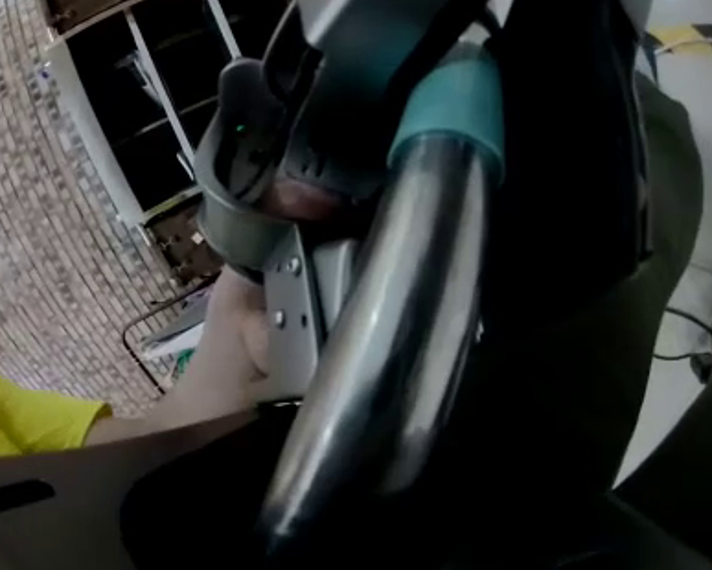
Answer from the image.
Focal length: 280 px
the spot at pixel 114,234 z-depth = 107.4 centimeters
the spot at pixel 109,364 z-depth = 124.5 centimeters
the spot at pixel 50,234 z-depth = 89.7 centimeters
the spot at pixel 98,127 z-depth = 59.0 centimeters
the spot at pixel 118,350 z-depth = 125.1 centimeters
